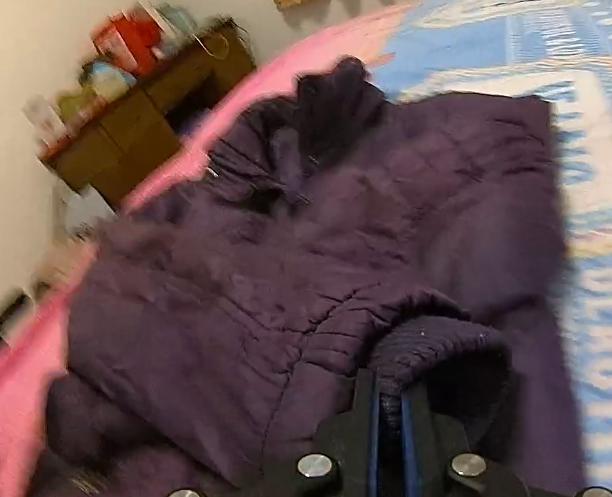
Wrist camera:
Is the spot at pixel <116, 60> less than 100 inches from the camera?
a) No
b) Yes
b
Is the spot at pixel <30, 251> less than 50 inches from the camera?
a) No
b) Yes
a
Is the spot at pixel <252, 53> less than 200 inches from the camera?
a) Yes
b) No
a
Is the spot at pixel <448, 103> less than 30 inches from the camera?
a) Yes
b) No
a
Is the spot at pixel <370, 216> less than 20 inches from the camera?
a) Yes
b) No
a
